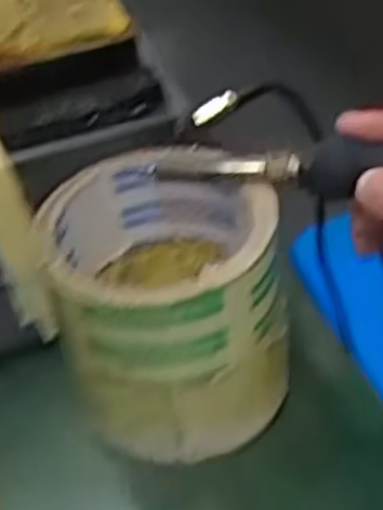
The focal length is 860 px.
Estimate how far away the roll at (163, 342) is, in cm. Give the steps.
Opposite edges: (161, 147), (161, 463)
Real size: about 12.4 cm
Apparent size = 463 - 147 = 316 px
Depth = focal length * real size / apparent size = 860 * 12.4 / 316 = 33.7 cm
